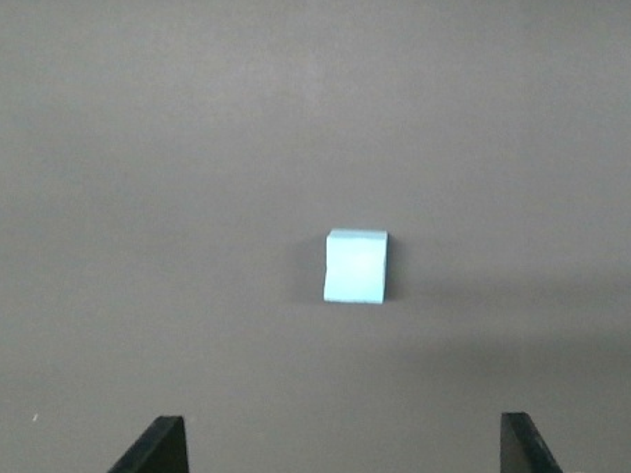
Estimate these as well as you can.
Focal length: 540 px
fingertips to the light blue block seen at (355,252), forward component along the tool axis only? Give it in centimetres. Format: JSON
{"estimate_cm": 35.9}
